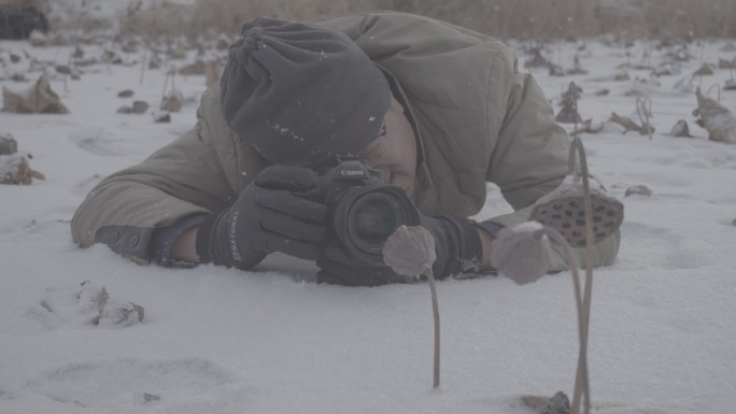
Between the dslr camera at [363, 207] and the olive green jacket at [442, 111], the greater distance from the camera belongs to the olive green jacket.
